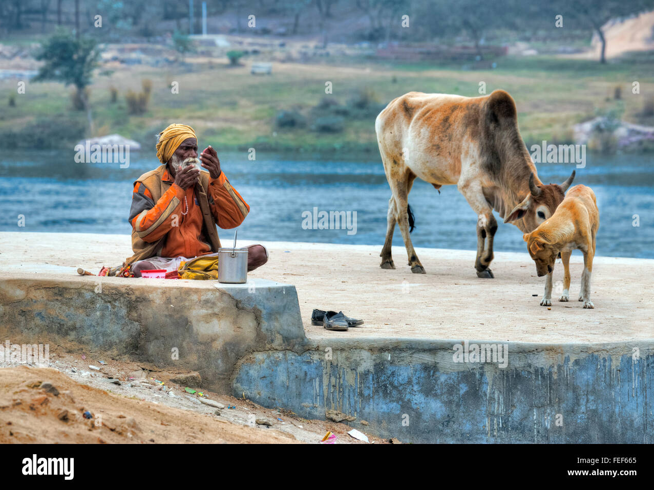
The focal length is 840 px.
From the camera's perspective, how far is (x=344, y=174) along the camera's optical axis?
58.8 metres

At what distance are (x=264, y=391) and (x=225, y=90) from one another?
61.2 metres

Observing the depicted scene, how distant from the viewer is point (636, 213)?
4115 cm

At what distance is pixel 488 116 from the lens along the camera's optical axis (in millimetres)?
9745

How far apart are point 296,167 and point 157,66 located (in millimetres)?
16106

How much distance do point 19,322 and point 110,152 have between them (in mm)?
68737

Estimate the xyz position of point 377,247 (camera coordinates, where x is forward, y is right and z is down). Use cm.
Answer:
(1276, 77, 4)

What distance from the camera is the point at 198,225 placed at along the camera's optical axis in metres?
6.39

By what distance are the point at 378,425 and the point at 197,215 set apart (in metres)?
2.07

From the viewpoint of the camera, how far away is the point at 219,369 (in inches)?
220

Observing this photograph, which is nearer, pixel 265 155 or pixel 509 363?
pixel 509 363

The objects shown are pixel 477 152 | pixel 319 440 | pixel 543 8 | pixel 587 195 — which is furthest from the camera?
pixel 543 8

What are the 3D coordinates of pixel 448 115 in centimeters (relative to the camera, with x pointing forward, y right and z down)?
(1024, 149, -159)

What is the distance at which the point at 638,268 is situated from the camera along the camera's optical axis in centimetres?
1027

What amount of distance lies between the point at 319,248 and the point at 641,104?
59429mm

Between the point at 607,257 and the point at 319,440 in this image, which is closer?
the point at 319,440

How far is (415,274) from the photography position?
32.1ft

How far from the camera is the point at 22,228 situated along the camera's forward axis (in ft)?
102

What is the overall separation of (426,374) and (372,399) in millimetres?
411

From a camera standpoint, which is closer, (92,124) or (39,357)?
(39,357)

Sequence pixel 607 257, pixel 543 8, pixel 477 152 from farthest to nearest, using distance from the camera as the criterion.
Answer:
pixel 543 8 → pixel 607 257 → pixel 477 152

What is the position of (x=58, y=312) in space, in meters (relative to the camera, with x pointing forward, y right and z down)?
(5.54, -1.77, 0.45)

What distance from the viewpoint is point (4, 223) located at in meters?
33.5
